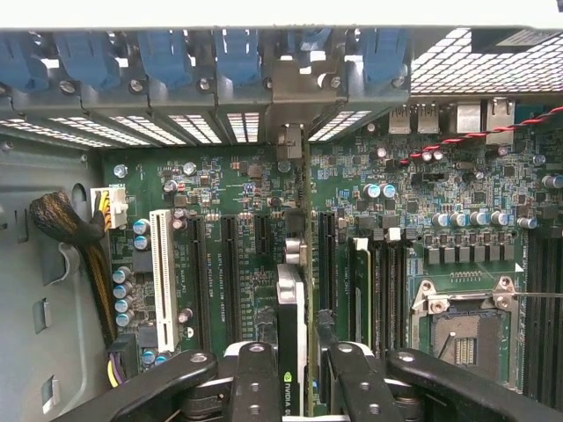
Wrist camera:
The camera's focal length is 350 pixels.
Q: distance between the spot at pixel (32, 280) and the gpu located at (290, 326)? A rough figure will do.
Roughly 12 cm.
Q: distance between the spot at pixel (194, 280) and the spot at pixel (151, 266)? A rough figure will do.
Roughly 3 cm.
Q: distance between the spot at pixel (151, 26) and the spot at pixel (380, 343)? A rough figure will do.
Roughly 22 cm.
Q: distance between the spot at pixel (433, 97) and the spot at pixel (511, 107)? A rough figure will do.
Roughly 5 cm.
camera to the gpu located at (290, 326) distance pls
A rough figure will do.
15 cm from the camera.
is the spot at pixel (151, 26) more distant from the lens than the spot at pixel (32, 280)
no
The spot at pixel (433, 97): more than 40 cm from the lens or not?
no
Is the spot at pixel (380, 343) further away from the camera than the spot at pixel (511, 107)?
yes
